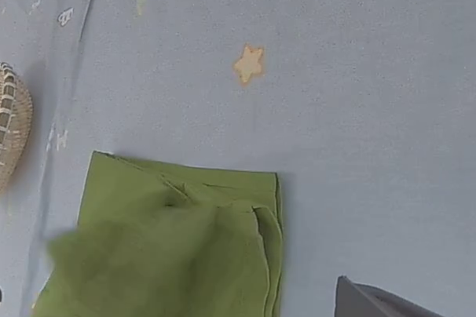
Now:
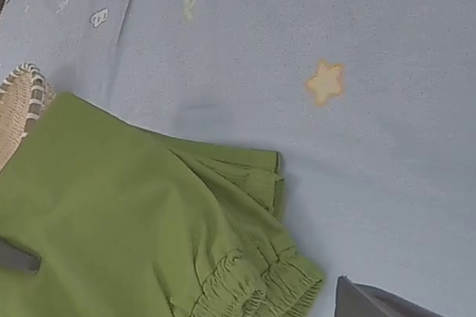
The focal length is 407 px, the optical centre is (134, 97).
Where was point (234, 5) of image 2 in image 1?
[177, 0]
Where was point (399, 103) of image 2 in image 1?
[310, 80]
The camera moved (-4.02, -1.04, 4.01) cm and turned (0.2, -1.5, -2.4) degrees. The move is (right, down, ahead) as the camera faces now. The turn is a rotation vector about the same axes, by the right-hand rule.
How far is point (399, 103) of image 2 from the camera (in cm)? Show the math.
Same point in image 1: (310, 80)
Lens distortion: too large to triangulate
Depth by eye ~ 24.6 cm
